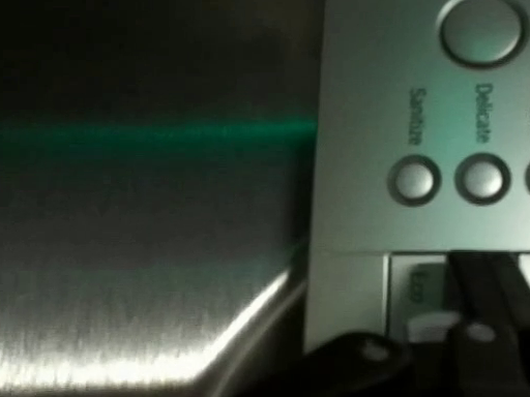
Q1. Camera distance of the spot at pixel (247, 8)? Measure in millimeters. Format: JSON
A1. {"answer_mm": 226}

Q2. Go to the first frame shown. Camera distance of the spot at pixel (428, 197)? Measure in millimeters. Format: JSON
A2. {"answer_mm": 184}

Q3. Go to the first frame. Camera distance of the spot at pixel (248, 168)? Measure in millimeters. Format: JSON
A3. {"answer_mm": 211}

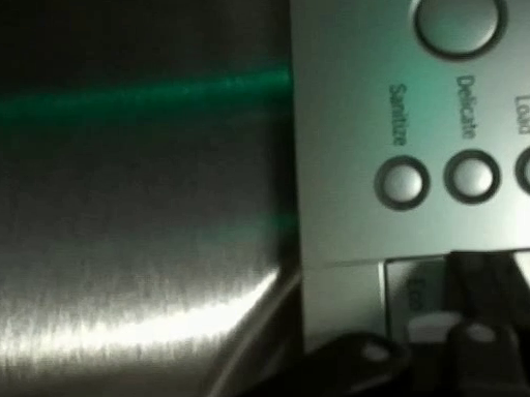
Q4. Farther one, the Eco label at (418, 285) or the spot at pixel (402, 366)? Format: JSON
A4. {"answer": "Eco label at (418, 285)"}

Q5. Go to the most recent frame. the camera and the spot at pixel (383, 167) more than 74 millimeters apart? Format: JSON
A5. {"answer": true}

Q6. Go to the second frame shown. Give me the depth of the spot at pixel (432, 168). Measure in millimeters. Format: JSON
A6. {"answer_mm": 180}

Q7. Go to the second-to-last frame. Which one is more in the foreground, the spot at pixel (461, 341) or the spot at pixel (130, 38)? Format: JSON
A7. {"answer": "spot at pixel (461, 341)"}

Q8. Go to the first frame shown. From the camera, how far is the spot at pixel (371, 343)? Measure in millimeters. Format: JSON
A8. {"answer_mm": 118}

